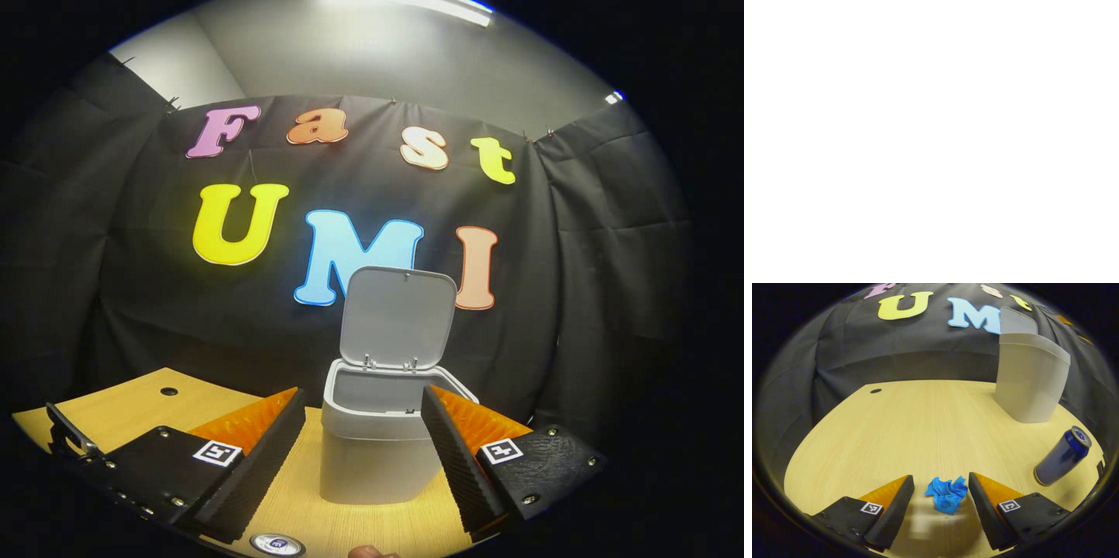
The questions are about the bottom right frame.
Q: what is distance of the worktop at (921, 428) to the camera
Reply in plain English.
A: The distance between the lens and the worktop at (921, 428) is 11.4 in.
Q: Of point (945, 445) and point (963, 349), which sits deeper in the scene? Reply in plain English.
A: When point (945, 445) and point (963, 349) are compared by camera distance, the farther is point (963, 349).
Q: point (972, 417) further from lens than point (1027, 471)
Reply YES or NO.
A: YES
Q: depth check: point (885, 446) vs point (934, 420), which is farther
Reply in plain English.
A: Looking at point (885, 446) and point (934, 420), the one further back is point (934, 420).
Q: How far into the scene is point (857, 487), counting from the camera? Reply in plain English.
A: From the viewpoint of this photo, point (857, 487) is 5.7 in away.
